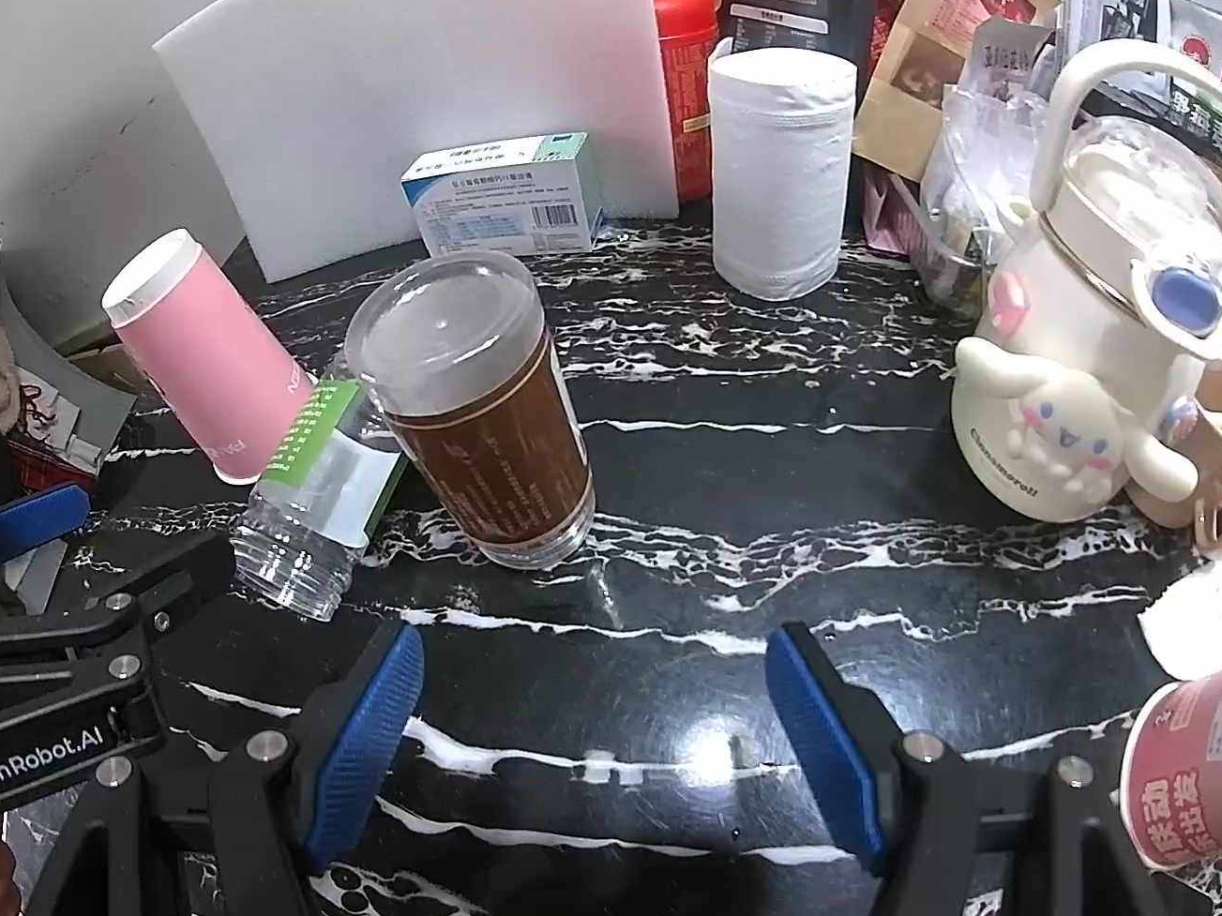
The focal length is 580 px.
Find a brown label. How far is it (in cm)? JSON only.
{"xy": [505, 461], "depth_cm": 17.9}
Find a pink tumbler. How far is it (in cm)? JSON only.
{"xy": [203, 347], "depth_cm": 23.8}
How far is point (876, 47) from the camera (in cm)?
23.3
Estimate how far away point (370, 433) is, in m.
0.24
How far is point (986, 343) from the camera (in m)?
0.16
